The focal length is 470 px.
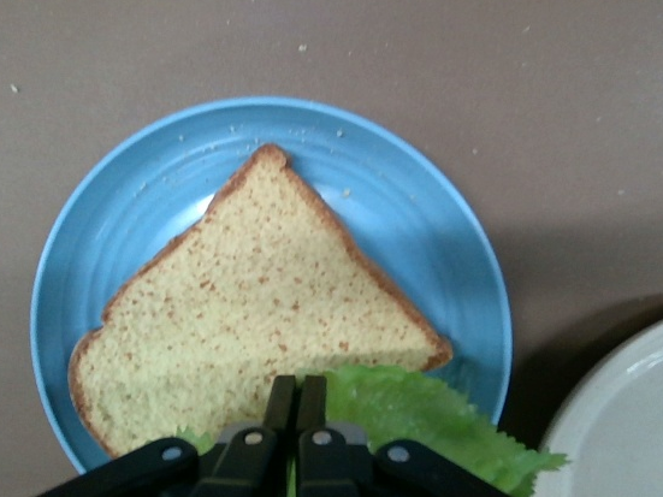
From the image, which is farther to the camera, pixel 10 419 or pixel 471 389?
pixel 10 419

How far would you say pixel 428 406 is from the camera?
0.520 feet

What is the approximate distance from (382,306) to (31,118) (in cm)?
18.4

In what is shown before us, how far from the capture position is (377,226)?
200mm

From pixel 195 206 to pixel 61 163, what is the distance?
7.1 centimetres

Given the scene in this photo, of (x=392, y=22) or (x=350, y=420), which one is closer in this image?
(x=350, y=420)

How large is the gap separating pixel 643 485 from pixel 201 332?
0.203 meters

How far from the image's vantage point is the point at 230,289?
19.2 centimetres

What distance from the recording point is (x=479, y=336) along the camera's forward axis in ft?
0.622

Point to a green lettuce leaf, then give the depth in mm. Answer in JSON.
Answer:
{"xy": [426, 424], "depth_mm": 154}

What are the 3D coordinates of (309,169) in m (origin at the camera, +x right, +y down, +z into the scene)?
(-0.009, -0.034, 0.197)

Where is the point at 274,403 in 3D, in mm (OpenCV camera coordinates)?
(-17, 46, 140)

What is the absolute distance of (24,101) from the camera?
21.5 cm

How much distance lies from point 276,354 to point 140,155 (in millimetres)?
100

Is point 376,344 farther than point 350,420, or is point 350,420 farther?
point 376,344

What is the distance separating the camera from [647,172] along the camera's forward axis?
7.76 inches

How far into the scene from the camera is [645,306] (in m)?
0.203

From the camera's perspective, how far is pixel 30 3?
210 mm
